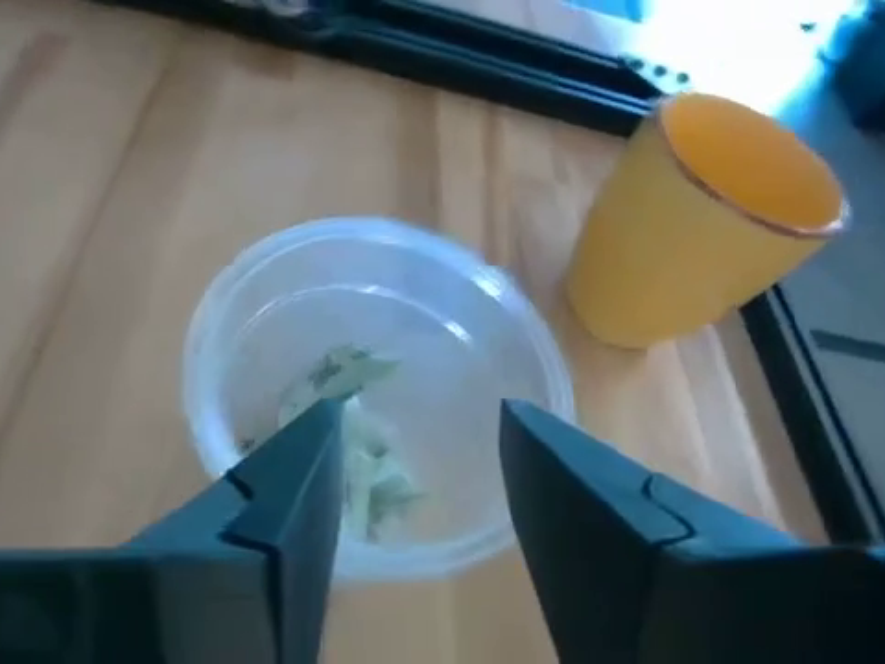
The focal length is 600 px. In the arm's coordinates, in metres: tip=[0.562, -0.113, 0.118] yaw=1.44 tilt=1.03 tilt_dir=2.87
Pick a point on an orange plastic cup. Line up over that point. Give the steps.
Orange plastic cup: at (719, 205)
Spot straight below the gripper: (328, 595)
Error right in the image: about 0.123 m
Error up in the image: about 0.117 m
Image right, in the arm's axes = (cos(yaw), sin(yaw)) = (cos(1.44), sin(1.44)) = (0.130, 0.991)
Image up, in the arm's axes = (-sin(yaw), cos(yaw)) = (-0.991, 0.130)
Move = error right * image right + error up * image up = 0.123 * (0.130, 0.991) + 0.117 * (-0.991, 0.130) = (-0.100, 0.137) m
Goal = tip + move = (0.562, -0.113) + (-0.100, 0.137) = (0.462, 0.024) m
Distance to move = sqrt((-0.100)^2 + 0.137^2) = 0.170 m
Lined up before moving (within 0.02 m)? 0.170 >= 0.02, so no
